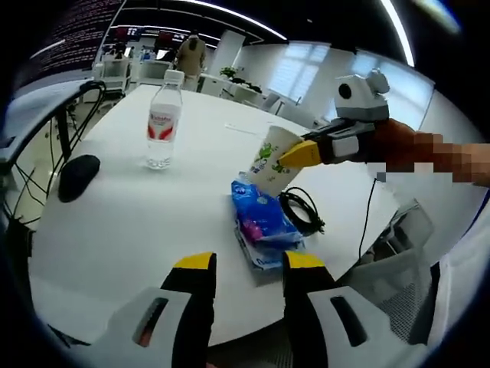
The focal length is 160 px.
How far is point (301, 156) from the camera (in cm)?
17.3
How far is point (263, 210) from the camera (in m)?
0.246
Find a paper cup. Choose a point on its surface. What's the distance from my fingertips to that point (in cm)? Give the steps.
Where the fingertips would meet: pixel (246, 245), depth ≈ 12.4 cm
Paper cup: pixel (271, 176), depth ≈ 19.7 cm
Forward = object depth - fingertip depth = 19.7 - 12.4 = 7.3 cm
Right of the fingertips ≈ 2.9 cm
Down from the fingertips ≈ -5.8 cm
Straight-line distance = √(forward² + right² + down²) = √(7.3² + 2.9² + (-5.8)²) = 9.8 cm
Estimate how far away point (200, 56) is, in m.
1.929
